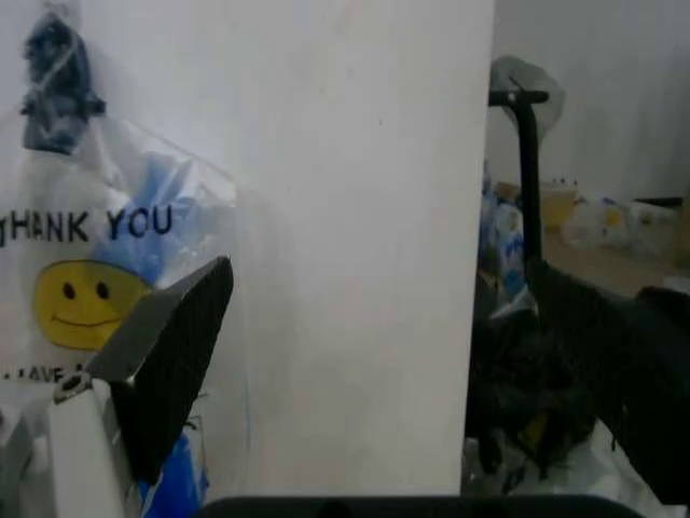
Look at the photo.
Report the depth value at pixel (272, 125). Use centimetres. A rough figure will do.

44cm.

Looking at this photo, what's the depth of the garbage bag at (85, 291)? Use centimetres. A rough figure will do.

41cm.

depth of pixel (46, 233)
Use centimetres. A rough figure will do.

39cm.

Looking at this photo, what's the depth of pixel (46, 75)? Use centimetres. A rough figure will do.

37cm.

Estimate the true distance between pixel (46, 75) and the garbage bag at (85, 291). Use centimetres. A rough figure will do.

18cm.

Judge whether pixel (638, 118) lies more than 400cm away from the camera.

Nope.

If I'm looking through this camera, how far away is pixel (218, 31)? Use centimetres. A rough figure will do.

41cm.

How far does pixel (272, 125) sit from pixel (218, 31)? Use centimetres. A rough figure will do.

10cm.

